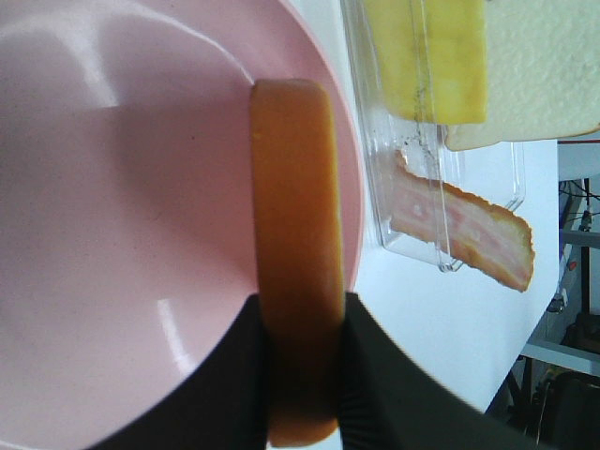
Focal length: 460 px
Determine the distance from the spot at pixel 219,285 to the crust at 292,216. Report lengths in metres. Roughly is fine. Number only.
0.13

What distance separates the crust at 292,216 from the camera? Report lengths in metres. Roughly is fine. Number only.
0.09

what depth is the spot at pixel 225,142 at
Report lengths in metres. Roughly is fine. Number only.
0.21

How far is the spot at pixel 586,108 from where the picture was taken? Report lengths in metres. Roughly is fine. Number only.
0.30

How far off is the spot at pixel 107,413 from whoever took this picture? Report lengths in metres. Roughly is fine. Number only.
0.18

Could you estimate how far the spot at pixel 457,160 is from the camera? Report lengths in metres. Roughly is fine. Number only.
0.39

